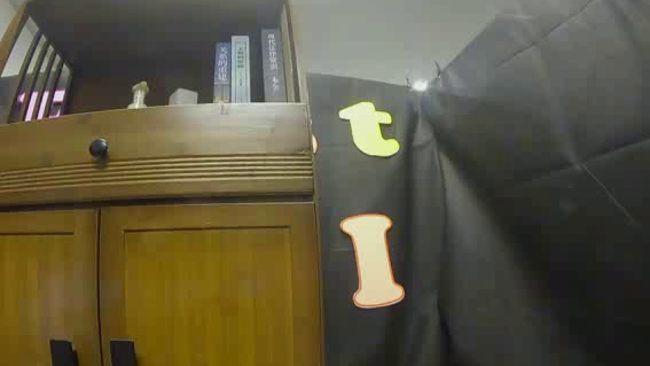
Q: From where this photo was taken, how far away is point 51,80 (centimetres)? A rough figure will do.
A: 73 centimetres
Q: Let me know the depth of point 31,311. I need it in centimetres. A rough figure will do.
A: 32 centimetres
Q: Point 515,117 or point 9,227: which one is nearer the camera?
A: Point 9,227
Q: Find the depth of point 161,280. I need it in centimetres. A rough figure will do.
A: 39 centimetres
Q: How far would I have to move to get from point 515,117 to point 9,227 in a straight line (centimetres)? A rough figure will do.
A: 116 centimetres
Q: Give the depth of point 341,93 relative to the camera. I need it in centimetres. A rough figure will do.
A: 151 centimetres
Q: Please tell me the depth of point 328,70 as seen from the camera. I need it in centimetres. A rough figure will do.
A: 163 centimetres
